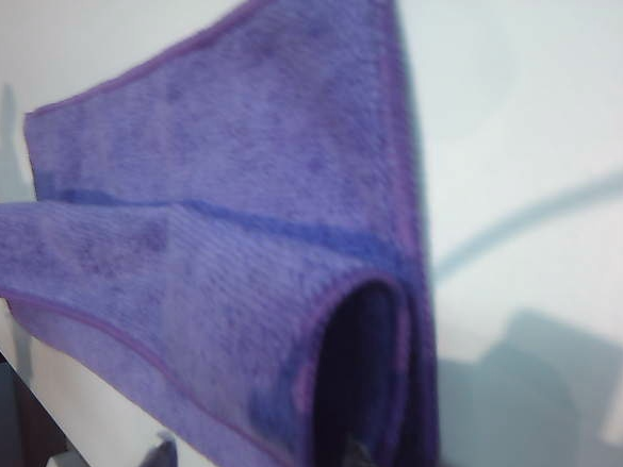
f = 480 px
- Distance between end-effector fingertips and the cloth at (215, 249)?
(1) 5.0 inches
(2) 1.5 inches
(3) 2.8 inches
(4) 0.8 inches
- 3
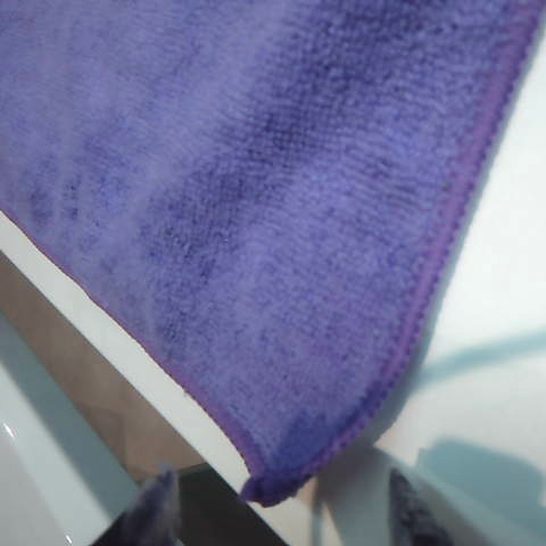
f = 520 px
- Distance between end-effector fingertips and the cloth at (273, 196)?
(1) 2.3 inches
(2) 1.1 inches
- 1
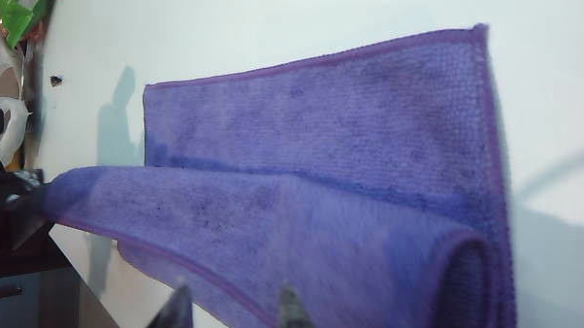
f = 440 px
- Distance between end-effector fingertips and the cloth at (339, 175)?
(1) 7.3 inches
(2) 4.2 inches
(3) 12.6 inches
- 2
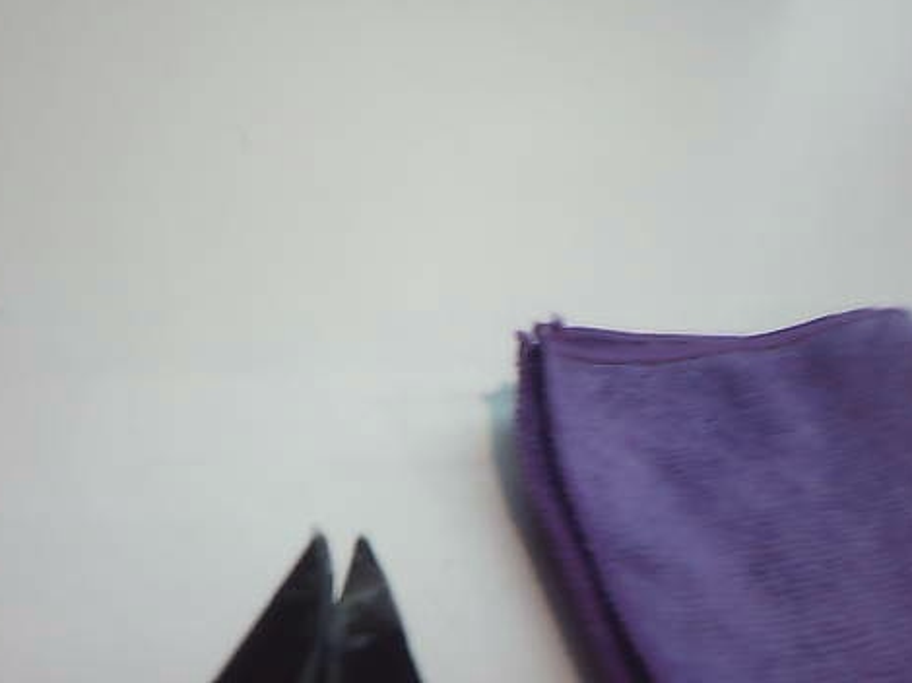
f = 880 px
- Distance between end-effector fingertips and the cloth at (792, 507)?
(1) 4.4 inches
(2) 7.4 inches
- 2
